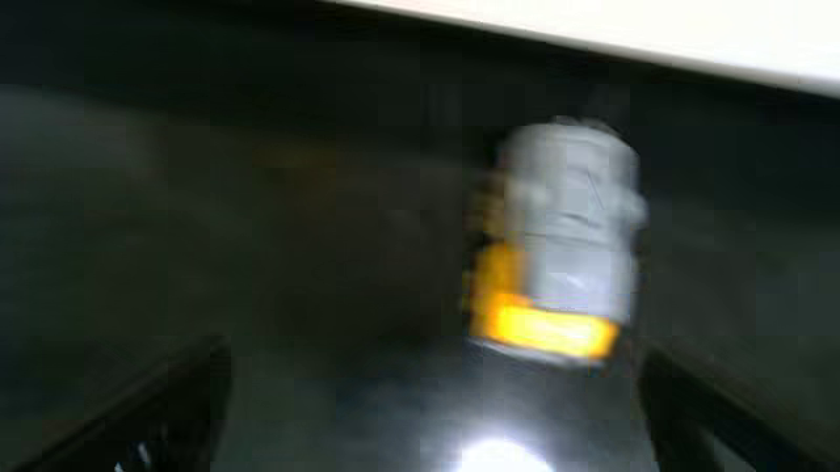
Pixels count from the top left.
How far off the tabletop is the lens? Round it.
It's 9 in up.
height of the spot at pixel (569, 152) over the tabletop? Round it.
Its height is 3 in.
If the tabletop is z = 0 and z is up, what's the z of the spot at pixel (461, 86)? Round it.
Its height is 0 in.
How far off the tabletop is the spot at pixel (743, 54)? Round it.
Its height is 4 in.
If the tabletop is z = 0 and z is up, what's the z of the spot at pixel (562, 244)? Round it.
Its height is 3 in.
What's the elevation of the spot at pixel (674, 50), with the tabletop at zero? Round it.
It's 4 in up.
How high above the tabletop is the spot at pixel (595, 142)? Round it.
Its height is 3 in.
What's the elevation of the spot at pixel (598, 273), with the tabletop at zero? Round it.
Its height is 3 in.
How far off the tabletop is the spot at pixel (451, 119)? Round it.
It's 0 in up.
